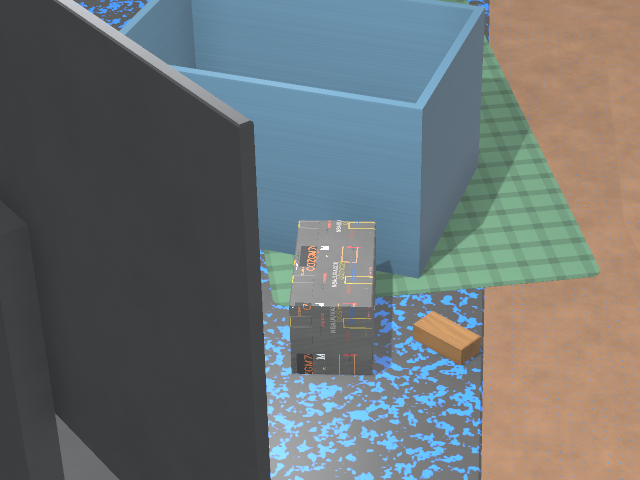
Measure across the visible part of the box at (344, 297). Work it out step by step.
True size ≈ 6.6 cm
Edges: (290, 296), (374, 298)
Size in pixels = √((374 − 290)² + (298 − 296)²) = 84 px
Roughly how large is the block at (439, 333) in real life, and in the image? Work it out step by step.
True size ≈ 5.6 cm
Edges: (417, 321), (476, 353)
Size in pixels = √((476 − 417)² + (353 − 321)²) = 67 px
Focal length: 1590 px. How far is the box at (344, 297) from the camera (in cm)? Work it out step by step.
Depth = focal length × true size / size in pixels = 1590 × 6.6 / 84 = 124.9 cm
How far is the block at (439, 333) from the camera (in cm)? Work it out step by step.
Depth = focal length × true size / size in pixels = 1590 × 5.6 / 67 = 132.9 cm
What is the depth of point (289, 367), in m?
1.295
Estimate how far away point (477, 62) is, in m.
1.464
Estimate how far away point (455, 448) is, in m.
1.210
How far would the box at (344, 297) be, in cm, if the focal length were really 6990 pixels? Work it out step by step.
Depth = focal length × true size / size in pixels = 6990 × 6.6 / 84 = 549.2 cm
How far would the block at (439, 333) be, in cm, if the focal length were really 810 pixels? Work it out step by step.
Depth = focal length × true size / size in pixels = 810 × 5.6 / 67 = 67.7 cm
